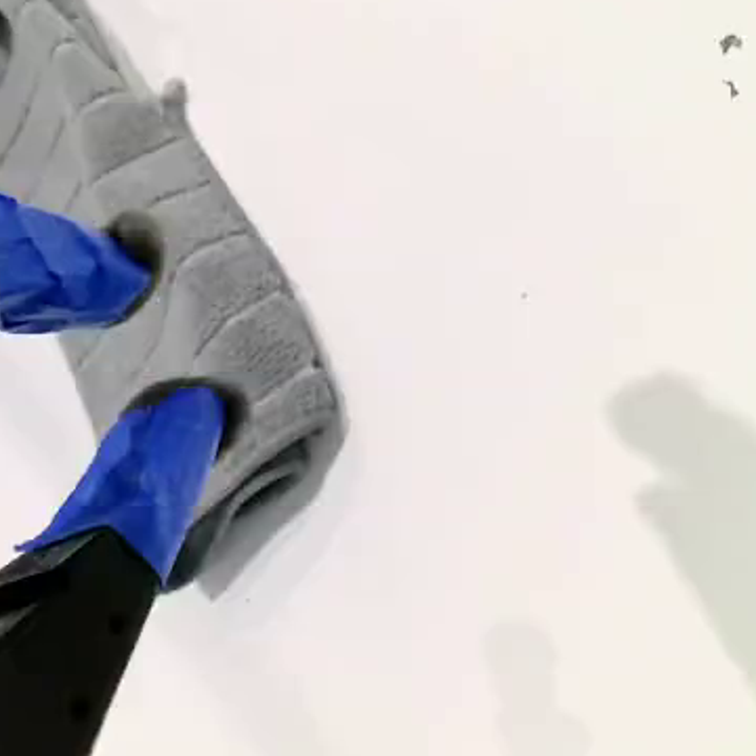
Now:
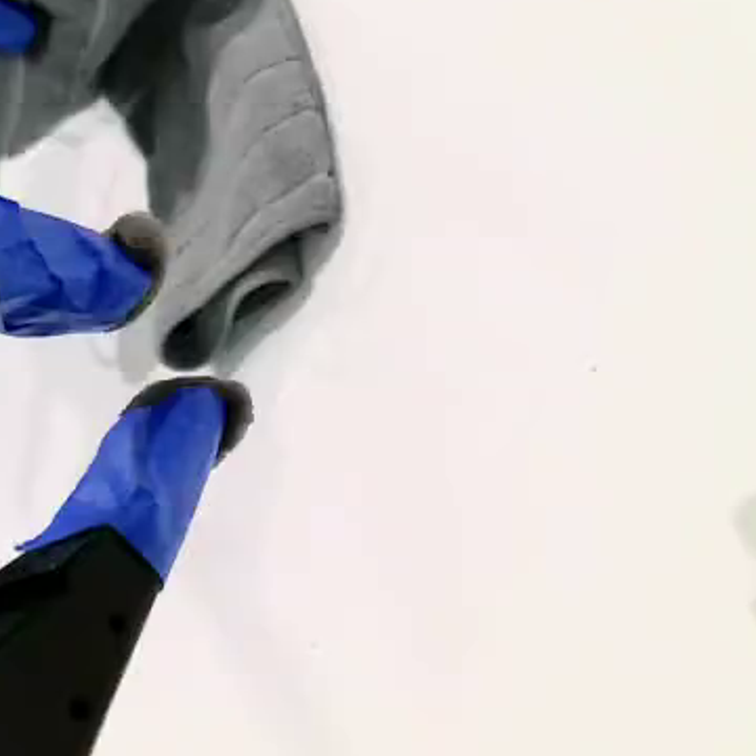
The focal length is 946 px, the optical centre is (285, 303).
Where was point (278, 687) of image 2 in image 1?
[212, 633]
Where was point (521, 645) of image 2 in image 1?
[465, 570]
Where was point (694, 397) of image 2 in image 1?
[626, 310]
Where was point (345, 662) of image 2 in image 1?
[282, 602]
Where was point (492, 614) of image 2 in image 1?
[432, 541]
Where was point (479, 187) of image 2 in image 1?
[386, 107]
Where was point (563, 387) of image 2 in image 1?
[490, 309]
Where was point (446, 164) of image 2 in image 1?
[347, 84]
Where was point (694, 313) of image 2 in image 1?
[622, 225]
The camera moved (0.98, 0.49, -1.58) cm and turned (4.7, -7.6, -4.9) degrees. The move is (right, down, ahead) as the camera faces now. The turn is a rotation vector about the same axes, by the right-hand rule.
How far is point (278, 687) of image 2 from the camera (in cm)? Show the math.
Match in image 1: (212, 633)
Lens distortion: small
With the camera's turn undone = (212, 633) rotated by (-4.7, 7.6, 4.9) degrees = (305, 719)
Parallax in y = 719 - 687 = 32 px
Pixels from centre = 719 - 303 = 416 px
Depth = (focal length * move down - pixels from centre * move ahead) / parallax = (946 * 0.49 - 416 * (-1.58)) / 32 = (463.54 - (-657.28)) / 32 = 1120.82 / 32 = 35.0 cm
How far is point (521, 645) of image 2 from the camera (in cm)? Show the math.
Match in image 1: (465, 570)
Lens distortion: small
With the camera's turn undone = (465, 570) rotated by (-4.7, 7.6, 4.9) degrees = (577, 688)
Parallax in x = 577 - 521 = 56 px
Pixels from centre = 577 - 285 = 292 px
Depth = (focal length * move right - pixels from centre * move ahead) / parallax = (946 * 0.98 - 292 * (-1.58)) / 56 = (927.08 - (-461.36)) / 56 = 1388.44 / 56 = 24.8 cm
